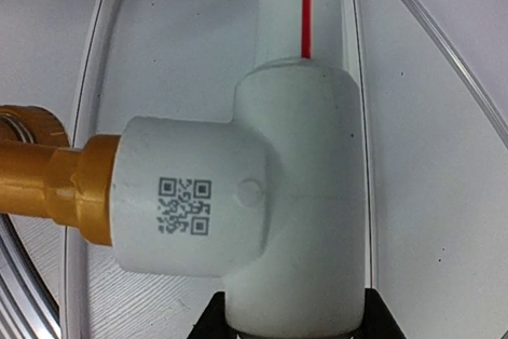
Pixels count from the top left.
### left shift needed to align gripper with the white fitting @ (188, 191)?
Yes.

